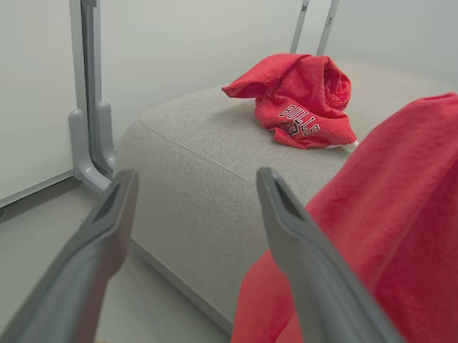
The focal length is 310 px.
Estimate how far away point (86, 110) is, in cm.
77.3
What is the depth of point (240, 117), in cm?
51.0
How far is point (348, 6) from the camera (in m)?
1.316
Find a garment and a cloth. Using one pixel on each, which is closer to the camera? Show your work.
Garment: pixel (415, 210), depth: about 14.6 cm
Cloth: pixel (297, 84), depth: about 45.9 cm
Depths: 14.6 < 45.9
Closer: garment
